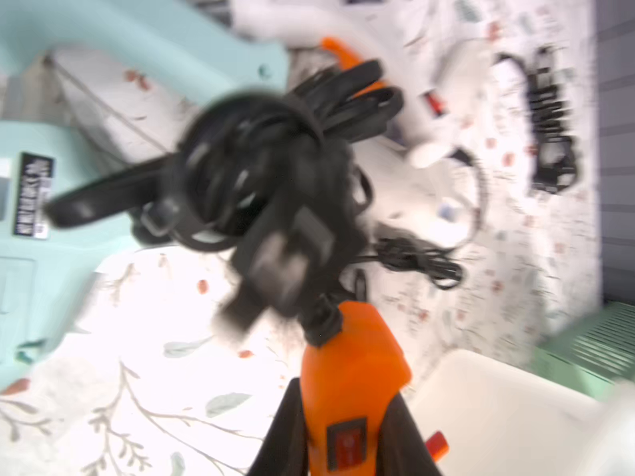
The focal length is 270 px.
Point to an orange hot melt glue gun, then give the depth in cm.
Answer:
(350, 372), 6.3 cm

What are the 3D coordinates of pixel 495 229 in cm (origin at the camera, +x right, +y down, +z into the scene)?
(18.4, -0.8, 26.3)

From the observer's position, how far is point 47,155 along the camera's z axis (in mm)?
105

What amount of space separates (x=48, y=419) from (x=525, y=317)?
16.82 inches

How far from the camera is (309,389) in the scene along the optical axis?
0.217 ft

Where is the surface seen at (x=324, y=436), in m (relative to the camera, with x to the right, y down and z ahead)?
(0.002, 0.043, 0.062)

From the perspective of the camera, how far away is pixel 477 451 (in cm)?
17.6

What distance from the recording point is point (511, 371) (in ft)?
0.69

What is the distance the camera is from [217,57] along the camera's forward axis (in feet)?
0.35

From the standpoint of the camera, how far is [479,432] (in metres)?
0.18

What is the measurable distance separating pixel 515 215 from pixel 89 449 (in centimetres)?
37.4

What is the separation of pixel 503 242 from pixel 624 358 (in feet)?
0.76

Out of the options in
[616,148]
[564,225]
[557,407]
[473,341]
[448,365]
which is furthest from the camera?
[616,148]

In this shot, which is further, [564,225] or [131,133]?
[564,225]

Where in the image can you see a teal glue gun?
[17,248]

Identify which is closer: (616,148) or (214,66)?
(214,66)

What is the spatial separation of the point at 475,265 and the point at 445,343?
79mm

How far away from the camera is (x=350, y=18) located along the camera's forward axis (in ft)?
0.45

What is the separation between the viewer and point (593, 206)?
0.35 m
